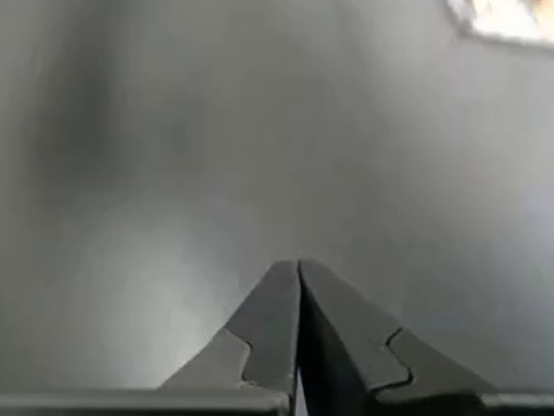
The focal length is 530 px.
Q: distance camera point (426, 101)
I need it in centimeters.
A: 33.7 cm
Q: Distance of point (432, 195) from the lens? I need it in centimeters.
A: 29.9 cm
Q: I'd like the distance from the camera to point (17, 333). I need it in centimeters.
A: 18.3 cm
Q: What is the true 3D distance from point (17, 333) to point (207, 166)? I need it in centimeters.
A: 10.9 cm
Q: Camera distance of point (207, 166)? I need it in centimeters.
A: 24.8 cm
Q: what is distance of point (478, 233) to the camera
I need it in centimeters.
A: 30.1 cm
Q: Estimate depth: point (153, 26). I need it in centimeters.
A: 27.5 cm
